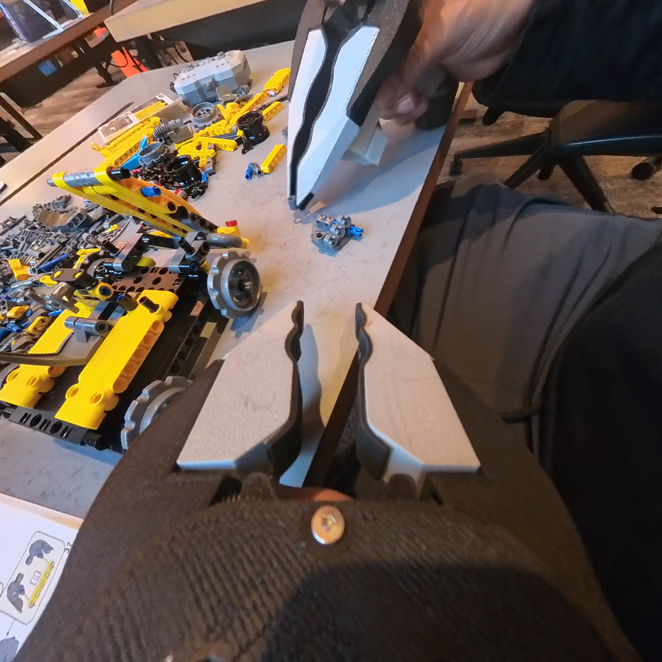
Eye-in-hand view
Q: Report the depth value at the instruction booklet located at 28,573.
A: Approx. 13.0 centimeters
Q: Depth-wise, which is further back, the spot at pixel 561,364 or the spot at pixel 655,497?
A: The spot at pixel 561,364
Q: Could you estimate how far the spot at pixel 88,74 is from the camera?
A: Approx. 373.6 centimeters
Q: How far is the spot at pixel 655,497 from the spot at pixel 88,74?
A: Approx. 608.8 centimeters
